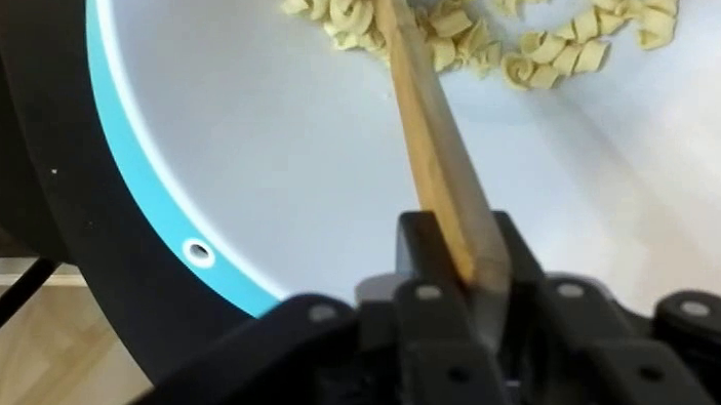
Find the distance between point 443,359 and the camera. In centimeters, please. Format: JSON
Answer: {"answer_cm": 10.2}
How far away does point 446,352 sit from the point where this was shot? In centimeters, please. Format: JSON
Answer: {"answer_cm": 10.4}
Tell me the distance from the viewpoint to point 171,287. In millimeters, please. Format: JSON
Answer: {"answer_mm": 548}
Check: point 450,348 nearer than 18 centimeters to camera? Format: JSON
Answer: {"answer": true}
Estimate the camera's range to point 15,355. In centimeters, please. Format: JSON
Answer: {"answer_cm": 129.0}
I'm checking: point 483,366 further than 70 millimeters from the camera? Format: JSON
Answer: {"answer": true}
